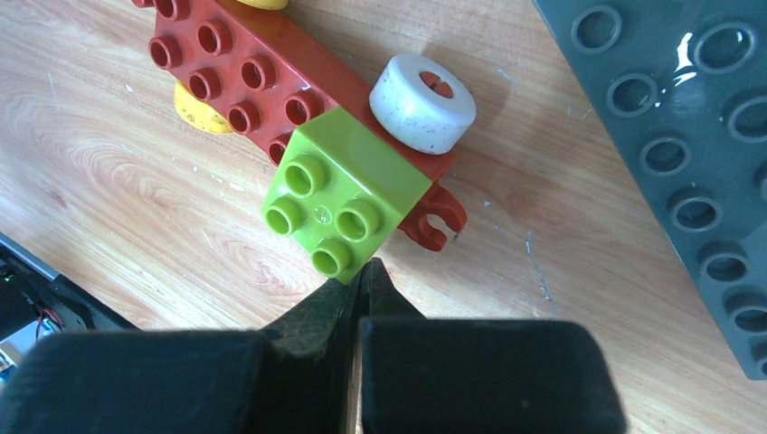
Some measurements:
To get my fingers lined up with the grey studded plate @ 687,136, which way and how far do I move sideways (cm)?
7.3 centimeters to the right

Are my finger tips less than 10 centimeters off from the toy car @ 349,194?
Yes

